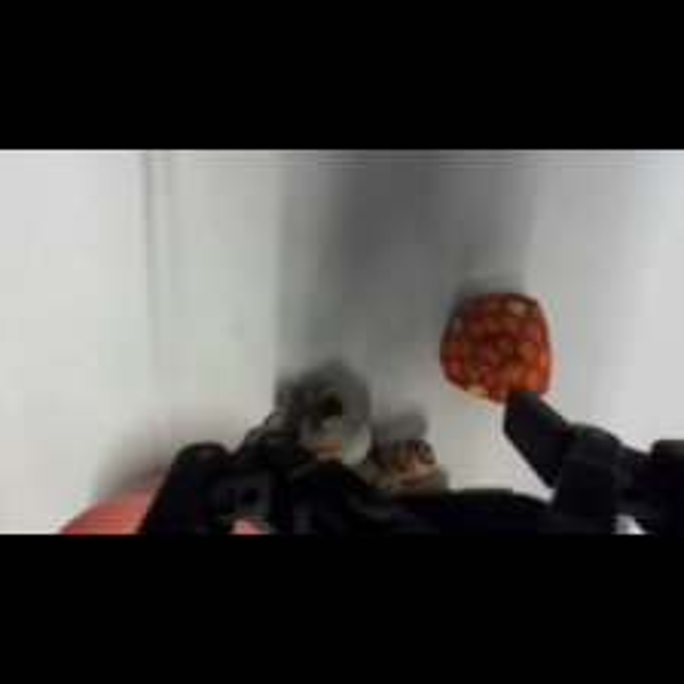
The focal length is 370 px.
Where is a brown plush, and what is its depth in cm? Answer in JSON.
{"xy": [328, 416], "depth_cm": 22.7}
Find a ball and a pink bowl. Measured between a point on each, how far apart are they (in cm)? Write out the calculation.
Ball: pixel (496, 346), depth ≈ 21.9 cm
Pink bowl: pixel (108, 517), depth ≈ 25.7 cm
Gap in the image plane ≈ 28.1 cm
Depth gap = 25.7 − 21.9 = 3.8 cm
Distance = √(gap in the image plane² + depth gap²) = √(28.1² + 3.8²) = 28.4 cm
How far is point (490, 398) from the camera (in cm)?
23.6
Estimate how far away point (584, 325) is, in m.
0.26
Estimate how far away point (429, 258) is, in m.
0.25
